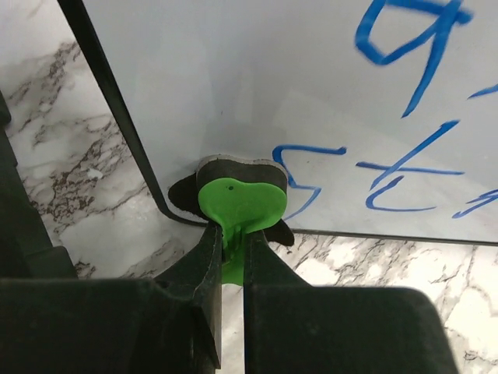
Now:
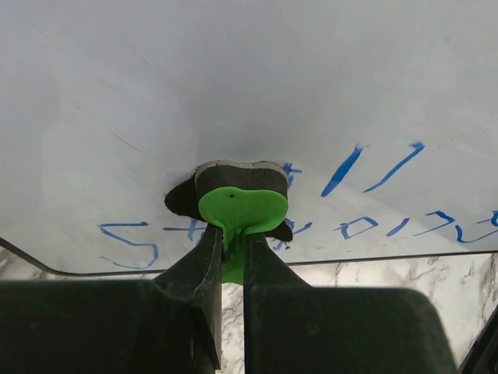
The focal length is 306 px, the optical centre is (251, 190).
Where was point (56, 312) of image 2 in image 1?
on the gripper
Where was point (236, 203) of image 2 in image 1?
moved
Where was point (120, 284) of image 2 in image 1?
on the gripper
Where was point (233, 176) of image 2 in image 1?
moved
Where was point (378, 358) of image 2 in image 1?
on the gripper
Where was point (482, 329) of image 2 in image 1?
out of view
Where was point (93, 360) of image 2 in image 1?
on the gripper
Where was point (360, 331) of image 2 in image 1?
on the gripper
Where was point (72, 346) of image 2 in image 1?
on the gripper
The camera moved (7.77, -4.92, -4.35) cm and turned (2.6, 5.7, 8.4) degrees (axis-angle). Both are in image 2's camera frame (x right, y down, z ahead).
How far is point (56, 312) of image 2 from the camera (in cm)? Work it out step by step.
Same point in image 1: it moves with the camera, so can't triangulate
Depth by eye ~ 3.2 cm
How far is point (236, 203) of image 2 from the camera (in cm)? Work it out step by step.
Same point in image 1: it moved, so can't triangulate
Depth by eye ~ 12.4 cm
